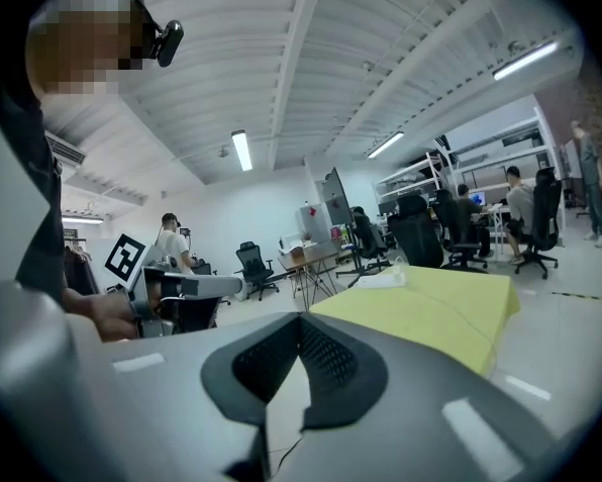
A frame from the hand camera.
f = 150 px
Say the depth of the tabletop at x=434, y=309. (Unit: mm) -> roughly 372 mm
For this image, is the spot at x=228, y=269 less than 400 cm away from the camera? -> yes
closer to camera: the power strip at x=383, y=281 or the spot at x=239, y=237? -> the power strip at x=383, y=281
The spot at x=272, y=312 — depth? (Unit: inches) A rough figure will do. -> roughly 85 in
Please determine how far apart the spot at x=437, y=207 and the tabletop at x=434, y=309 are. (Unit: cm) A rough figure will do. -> roughly 188 cm
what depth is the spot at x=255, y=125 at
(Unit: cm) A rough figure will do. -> roughly 207 cm
